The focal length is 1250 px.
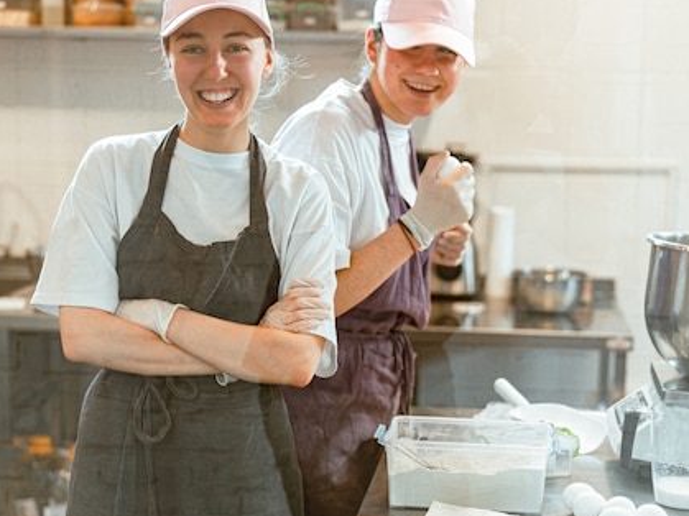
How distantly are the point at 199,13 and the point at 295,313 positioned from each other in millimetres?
442

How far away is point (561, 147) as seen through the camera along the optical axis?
2.45m

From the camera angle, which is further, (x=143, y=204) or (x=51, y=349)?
(x=51, y=349)

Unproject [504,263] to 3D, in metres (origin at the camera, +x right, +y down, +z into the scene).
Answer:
(0.32, 0.01, 2.54)

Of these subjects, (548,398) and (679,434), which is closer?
(679,434)

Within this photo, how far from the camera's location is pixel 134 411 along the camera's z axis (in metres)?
1.82

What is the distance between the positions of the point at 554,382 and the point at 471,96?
0.57 m

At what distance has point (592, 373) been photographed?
2379 mm

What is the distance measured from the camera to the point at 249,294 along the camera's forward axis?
5.90 feet

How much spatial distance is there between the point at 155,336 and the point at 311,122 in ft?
1.26

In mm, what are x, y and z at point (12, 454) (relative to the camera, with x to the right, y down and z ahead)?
(-580, 344, 2216)

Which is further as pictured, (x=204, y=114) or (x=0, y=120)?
(x=0, y=120)

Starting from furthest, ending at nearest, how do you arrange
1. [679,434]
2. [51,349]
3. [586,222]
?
[586,222], [51,349], [679,434]

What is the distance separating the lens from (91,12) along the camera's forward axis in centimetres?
202

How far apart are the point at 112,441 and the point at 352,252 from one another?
0.45 metres

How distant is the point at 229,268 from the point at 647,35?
1014mm

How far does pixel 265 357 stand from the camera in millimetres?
1809

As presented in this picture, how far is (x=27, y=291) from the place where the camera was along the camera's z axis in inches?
86.5

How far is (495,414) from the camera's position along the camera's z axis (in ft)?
7.05

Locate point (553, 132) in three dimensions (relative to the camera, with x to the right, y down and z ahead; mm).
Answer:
(406, -245, 2425)

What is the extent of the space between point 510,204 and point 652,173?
28 cm

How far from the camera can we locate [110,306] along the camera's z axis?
1788mm

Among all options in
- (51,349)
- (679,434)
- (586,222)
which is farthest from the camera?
(586,222)
